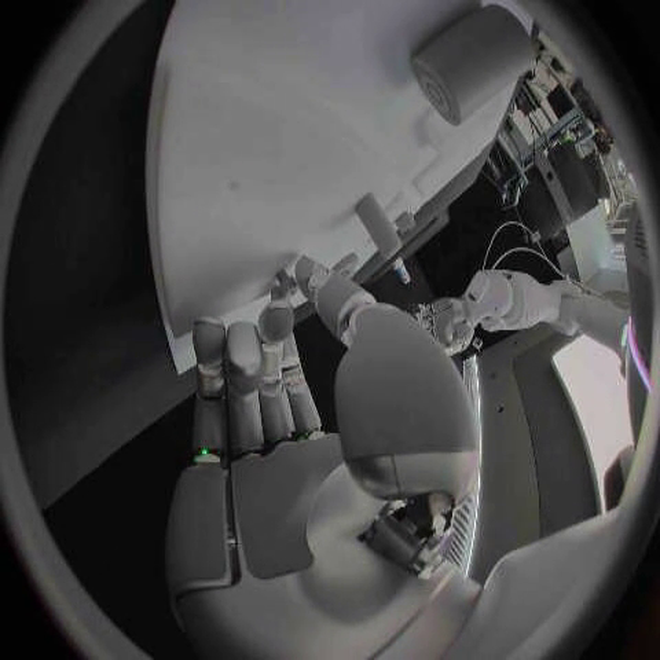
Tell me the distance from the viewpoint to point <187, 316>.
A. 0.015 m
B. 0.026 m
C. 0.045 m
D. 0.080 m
D.
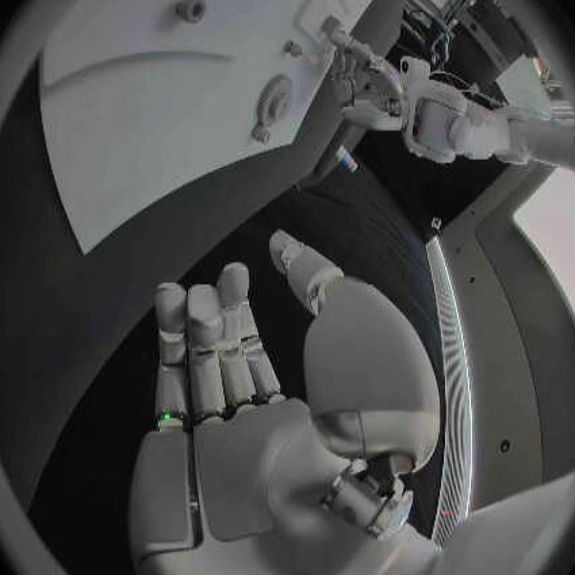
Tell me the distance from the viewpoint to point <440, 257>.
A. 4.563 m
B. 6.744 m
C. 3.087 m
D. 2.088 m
D.
